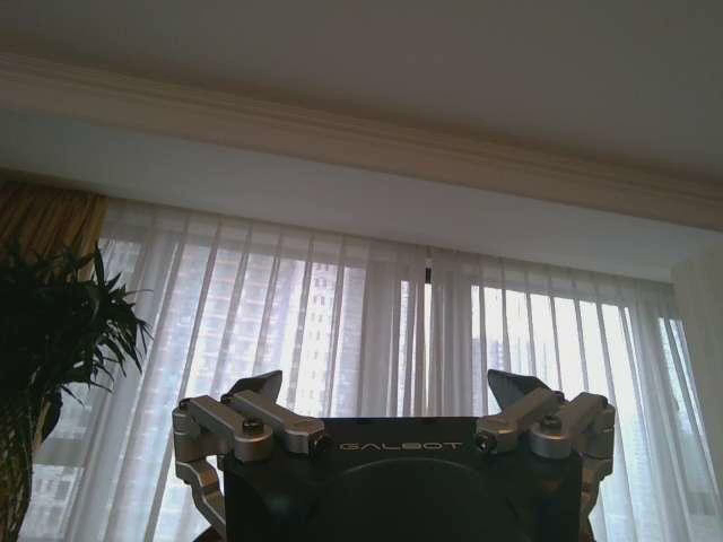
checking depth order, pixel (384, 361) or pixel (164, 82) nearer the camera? pixel (164, 82)
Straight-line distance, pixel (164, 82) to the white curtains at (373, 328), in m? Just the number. 1.62
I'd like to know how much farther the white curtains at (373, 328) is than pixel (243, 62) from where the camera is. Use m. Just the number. 0.86
